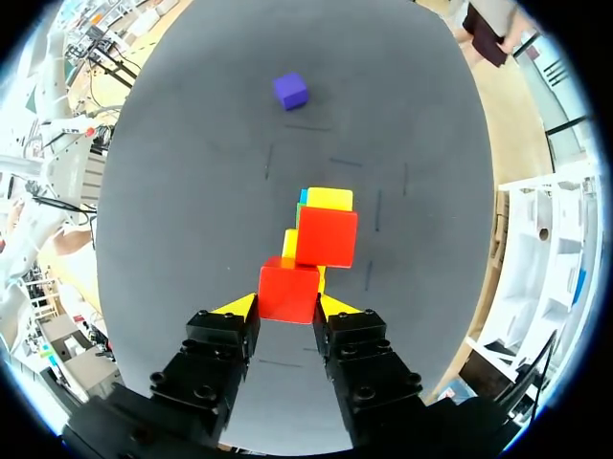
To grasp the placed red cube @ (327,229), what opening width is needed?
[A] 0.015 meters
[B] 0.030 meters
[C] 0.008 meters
B
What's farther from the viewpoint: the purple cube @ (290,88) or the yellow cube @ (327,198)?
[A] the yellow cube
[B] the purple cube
B
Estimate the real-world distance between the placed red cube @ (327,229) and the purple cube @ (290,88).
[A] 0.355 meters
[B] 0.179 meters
B
